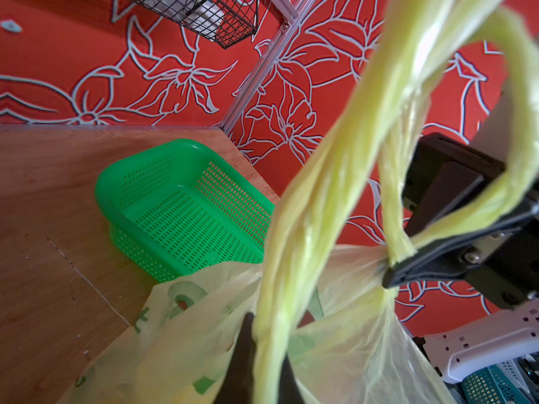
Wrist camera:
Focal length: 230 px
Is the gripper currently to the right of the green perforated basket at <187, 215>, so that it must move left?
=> Yes
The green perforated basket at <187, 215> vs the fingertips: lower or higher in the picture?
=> In the picture, the green perforated basket at <187, 215> appears higher than the fingertips.
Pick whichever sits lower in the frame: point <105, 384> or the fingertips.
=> In the frame, point <105, 384> appears lower than the fingertips.
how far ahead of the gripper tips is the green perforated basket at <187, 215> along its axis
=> Around 32.5 centimetres forward.
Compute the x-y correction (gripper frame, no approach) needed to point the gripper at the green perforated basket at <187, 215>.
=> It's 14.9 centimetres left and 14.9 centimetres down in the gripper's frame.
